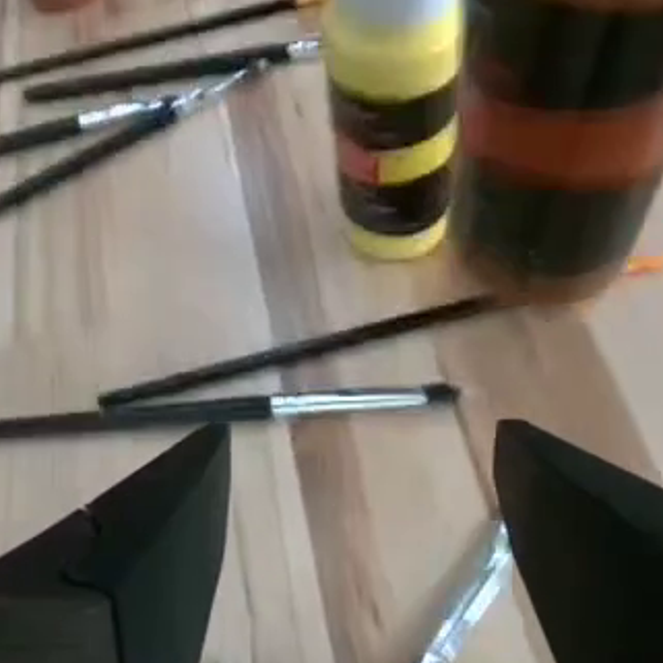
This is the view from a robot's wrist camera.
Sweeping your gaze from the left side of the picture, which of the yellow bottle @ (x=391, y=23) or the brown bottle @ (x=593, y=29) would you notice earlier?
Answer:
the yellow bottle
Imagine wiping the image blank with a sideways stroke beginning at the right border. Does the brown bottle @ (x=593, y=29) vanish ahead of the centre point?
Answer:
yes
